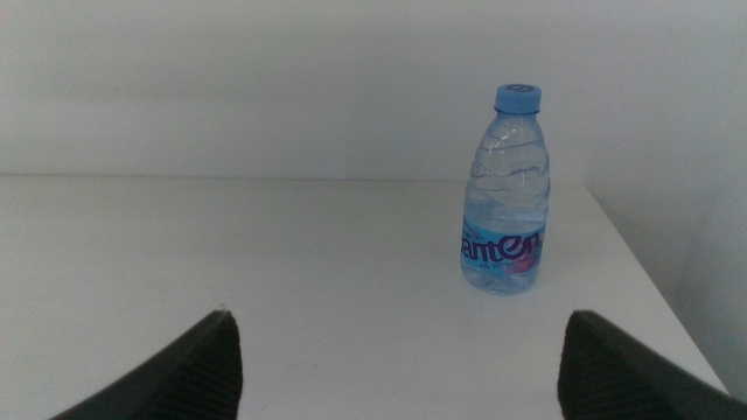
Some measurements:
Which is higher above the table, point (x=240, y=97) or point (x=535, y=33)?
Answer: point (x=535, y=33)
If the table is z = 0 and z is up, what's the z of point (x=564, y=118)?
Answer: 8.6 centimetres
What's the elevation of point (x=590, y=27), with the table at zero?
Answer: 18.4 centimetres
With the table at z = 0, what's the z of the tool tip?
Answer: 18.8 centimetres
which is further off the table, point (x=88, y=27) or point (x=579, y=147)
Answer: point (x=88, y=27)
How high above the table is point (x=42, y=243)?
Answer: 0.0 centimetres
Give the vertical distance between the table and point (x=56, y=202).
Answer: 0.0 centimetres
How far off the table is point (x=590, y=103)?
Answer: 10.4 centimetres
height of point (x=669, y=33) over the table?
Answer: 18.0 centimetres
